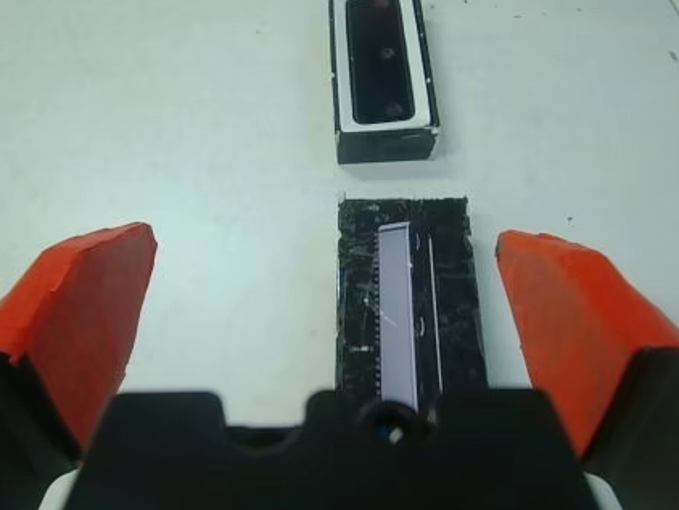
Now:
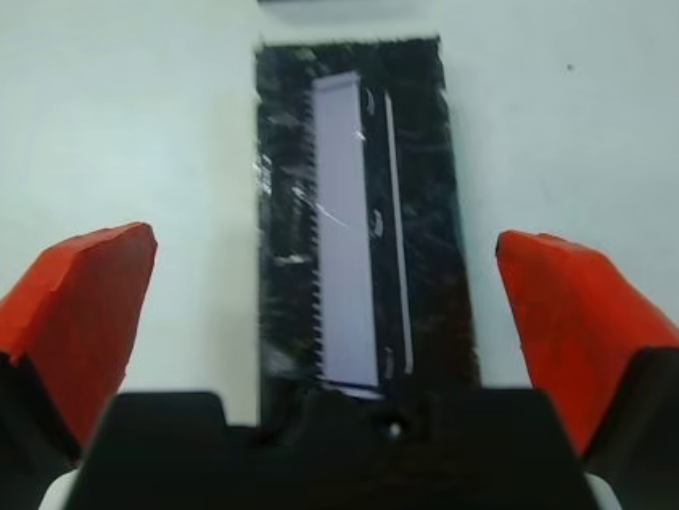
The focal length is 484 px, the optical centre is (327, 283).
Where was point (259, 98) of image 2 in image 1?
[340, 235]
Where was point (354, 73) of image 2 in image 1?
[407, 222]
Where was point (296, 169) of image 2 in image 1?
[366, 286]
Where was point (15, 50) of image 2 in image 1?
[166, 190]
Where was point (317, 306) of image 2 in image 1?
[378, 384]
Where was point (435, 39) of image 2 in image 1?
[463, 199]
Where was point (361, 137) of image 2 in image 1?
[410, 266]
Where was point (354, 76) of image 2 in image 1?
[407, 224]
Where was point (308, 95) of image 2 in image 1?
[375, 236]
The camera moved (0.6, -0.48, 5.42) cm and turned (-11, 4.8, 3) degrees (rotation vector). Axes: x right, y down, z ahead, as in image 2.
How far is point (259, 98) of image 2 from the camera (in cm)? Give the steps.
Match in image 1: (340, 235)
Lens distortion: small
With the camera's turn undone = (340, 235) rotated by (11, -4.8, -3) degrees = (294, 138)
Shift in y = 138 − 98 = 40 px
Pixels from centre = 138 − 283 = -145 px
Depth = (focal length × move down − pixels from centre × move ahead) / shift = (484 × (-0.48) − (-145) × 5.42) / 40 = (-232.32 − (-785.9)) / 40 = 553.58 / 40 = 13.8 cm
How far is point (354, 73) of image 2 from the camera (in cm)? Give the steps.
Match in image 1: (407, 222)
Lens distortion: small
With the camera's turn undone = (407, 222) rotated by (11, -4.8, -3) degrees = (362, 122)
Shift in y = 122 − 73 = 49 px
Pixels from centre = 122 − 283 = -161 px
Depth = (focal length × move down − pixels from centre × move ahead) / shift = (484 × (-0.48) − (-161) × 5.42) / 49 = (-232.32 − (-872.62)) / 49 = 640.3 / 49 = 13.1 cm
